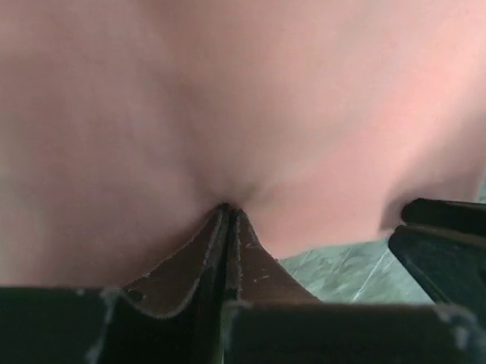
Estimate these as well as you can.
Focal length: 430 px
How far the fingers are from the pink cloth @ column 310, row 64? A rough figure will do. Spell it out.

six centimetres

